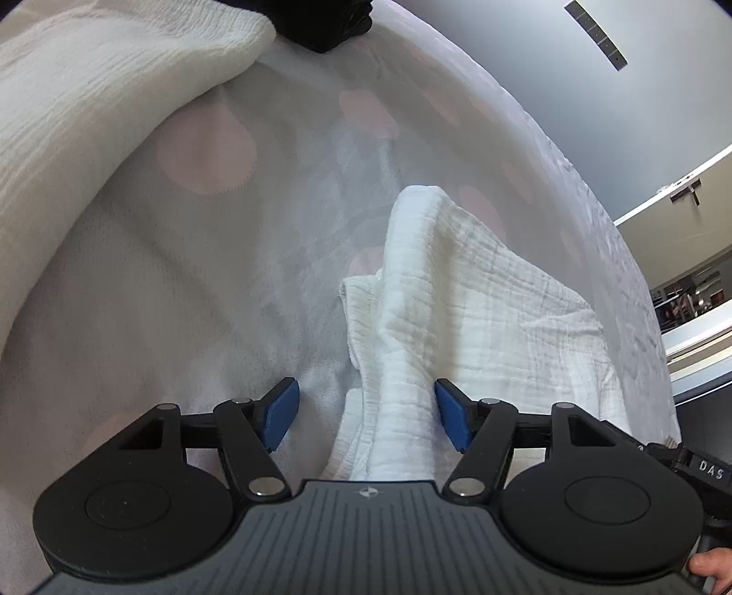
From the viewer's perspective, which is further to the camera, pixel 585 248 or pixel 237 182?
pixel 585 248

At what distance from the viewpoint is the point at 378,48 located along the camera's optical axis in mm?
365

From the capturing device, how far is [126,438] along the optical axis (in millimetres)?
66

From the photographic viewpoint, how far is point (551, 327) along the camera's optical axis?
0.580 feet

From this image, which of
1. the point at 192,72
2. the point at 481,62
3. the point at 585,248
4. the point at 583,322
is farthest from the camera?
the point at 481,62

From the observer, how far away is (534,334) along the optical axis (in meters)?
0.17

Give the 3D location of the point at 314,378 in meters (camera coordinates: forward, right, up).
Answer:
(0.153, -0.025, -0.034)

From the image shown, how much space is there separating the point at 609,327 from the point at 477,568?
57.5cm

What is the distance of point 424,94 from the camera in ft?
1.21

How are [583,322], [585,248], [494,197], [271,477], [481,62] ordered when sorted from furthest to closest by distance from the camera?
1. [481,62]
2. [585,248]
3. [494,197]
4. [583,322]
5. [271,477]

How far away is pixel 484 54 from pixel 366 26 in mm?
1380

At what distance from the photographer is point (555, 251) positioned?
0.41 m

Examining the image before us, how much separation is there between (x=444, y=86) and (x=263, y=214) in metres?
0.43

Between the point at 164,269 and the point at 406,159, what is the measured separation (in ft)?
0.71

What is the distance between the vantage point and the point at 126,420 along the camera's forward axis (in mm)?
98

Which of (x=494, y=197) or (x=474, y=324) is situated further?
(x=494, y=197)

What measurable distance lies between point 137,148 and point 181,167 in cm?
3.0

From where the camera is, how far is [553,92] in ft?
4.21

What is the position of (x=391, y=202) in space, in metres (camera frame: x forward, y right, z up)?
(0.235, 0.018, 0.074)

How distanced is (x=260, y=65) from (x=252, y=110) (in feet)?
0.22

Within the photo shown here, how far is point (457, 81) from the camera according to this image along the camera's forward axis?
19.49 inches

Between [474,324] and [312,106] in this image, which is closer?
[474,324]

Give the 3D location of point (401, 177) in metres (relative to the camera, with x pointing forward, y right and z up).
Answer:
(0.256, 0.027, 0.102)
